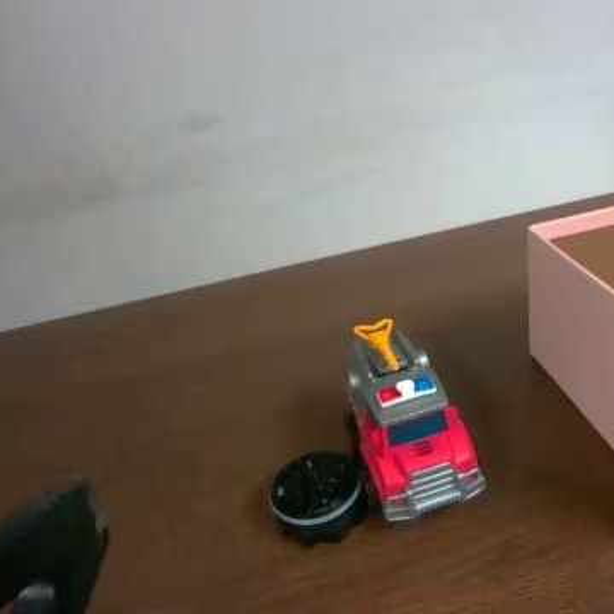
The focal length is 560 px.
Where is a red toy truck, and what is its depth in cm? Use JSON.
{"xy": [411, 440], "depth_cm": 28.8}
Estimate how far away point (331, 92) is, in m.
0.559
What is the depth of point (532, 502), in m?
0.300
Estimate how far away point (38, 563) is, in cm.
7.7
